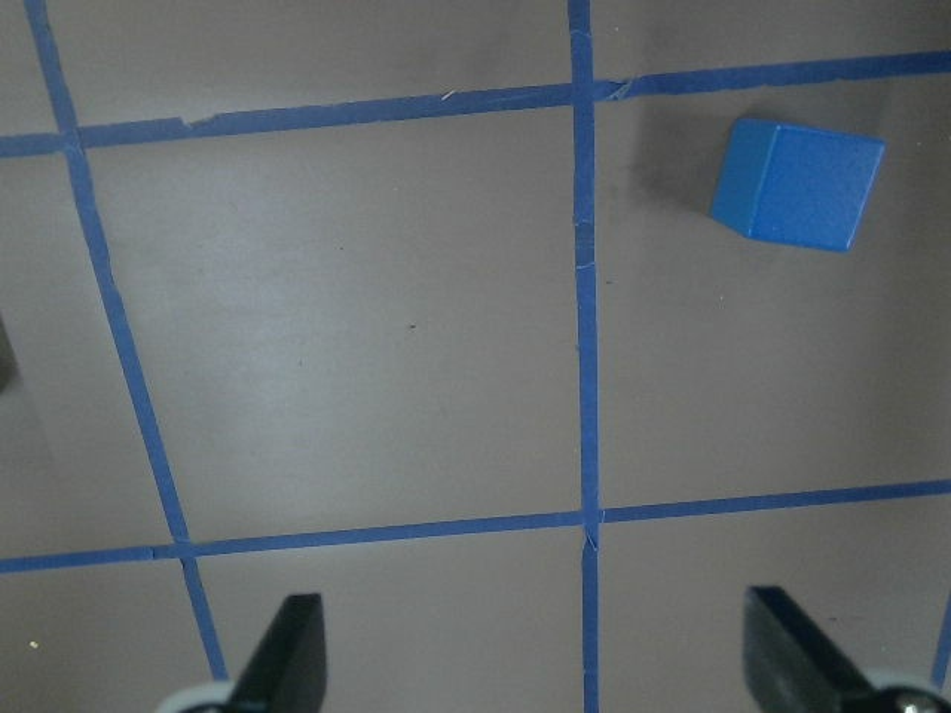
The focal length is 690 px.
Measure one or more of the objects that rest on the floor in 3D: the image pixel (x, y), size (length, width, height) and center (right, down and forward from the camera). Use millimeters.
blue cube: [780, 183], [51, 48, 50], [143, -81, 316] mm

